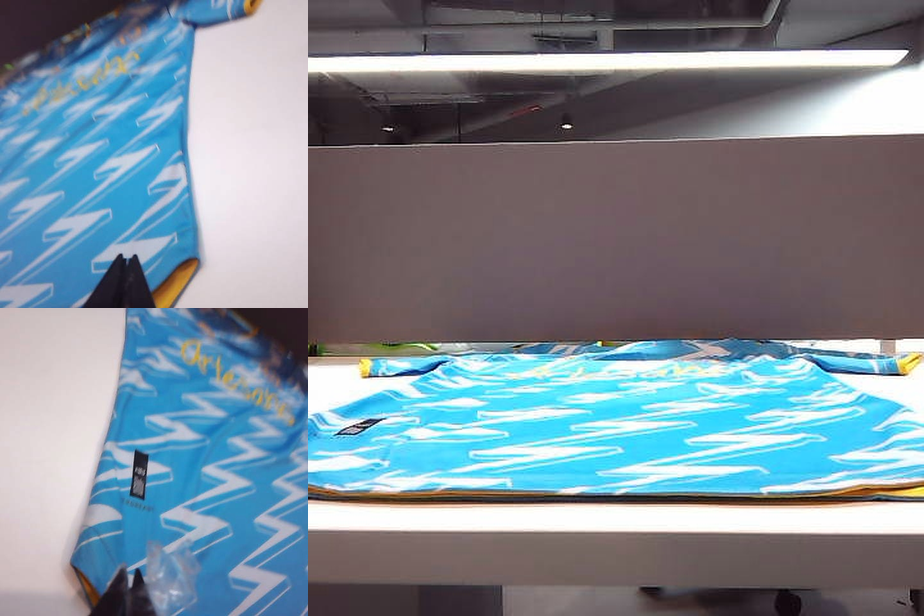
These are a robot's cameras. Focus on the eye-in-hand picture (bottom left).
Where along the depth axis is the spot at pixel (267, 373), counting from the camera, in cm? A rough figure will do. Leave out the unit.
61
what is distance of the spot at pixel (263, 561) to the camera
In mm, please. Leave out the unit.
322
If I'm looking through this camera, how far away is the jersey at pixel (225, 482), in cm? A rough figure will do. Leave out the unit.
35
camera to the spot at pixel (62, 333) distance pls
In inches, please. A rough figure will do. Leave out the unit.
13
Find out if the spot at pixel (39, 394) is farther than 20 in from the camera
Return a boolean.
False
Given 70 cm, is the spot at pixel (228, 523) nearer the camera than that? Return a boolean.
True
